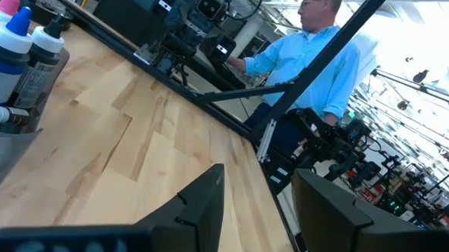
the bottle at pixel (11, 38) offset left or right (millimetres):
186 to the left
fingertips to the bottle at pixel (11, 38) along approach axis (millimetres):
105
